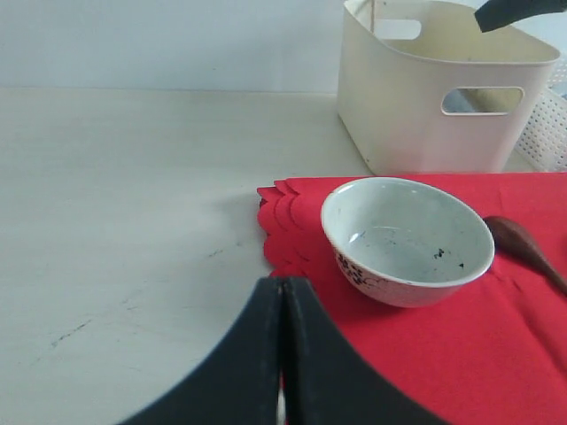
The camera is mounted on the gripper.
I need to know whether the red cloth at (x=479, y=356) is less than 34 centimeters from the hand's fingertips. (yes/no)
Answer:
Yes.
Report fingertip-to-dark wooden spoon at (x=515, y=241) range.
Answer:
30.6 centimeters.
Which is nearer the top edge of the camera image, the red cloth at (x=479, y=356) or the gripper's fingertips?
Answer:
The gripper's fingertips.
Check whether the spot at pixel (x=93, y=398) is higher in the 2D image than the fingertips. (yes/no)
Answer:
No.
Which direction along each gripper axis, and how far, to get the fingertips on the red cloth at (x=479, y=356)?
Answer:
12.7 centimeters to the right, 12.8 centimeters down, 13.0 centimeters forward.
